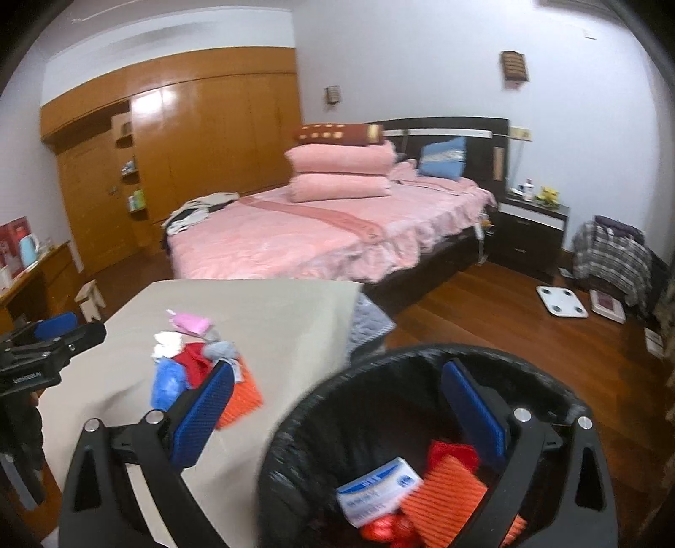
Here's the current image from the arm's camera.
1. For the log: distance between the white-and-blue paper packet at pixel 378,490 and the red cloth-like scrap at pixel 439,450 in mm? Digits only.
98
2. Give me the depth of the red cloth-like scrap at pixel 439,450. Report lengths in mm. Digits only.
278
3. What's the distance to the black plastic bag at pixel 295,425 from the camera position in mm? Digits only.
229
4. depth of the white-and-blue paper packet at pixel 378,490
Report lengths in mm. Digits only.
245
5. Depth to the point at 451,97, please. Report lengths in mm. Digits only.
1563
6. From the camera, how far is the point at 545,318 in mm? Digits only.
1020
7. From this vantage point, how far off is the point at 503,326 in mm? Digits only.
1040
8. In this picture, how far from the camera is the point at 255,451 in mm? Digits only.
221
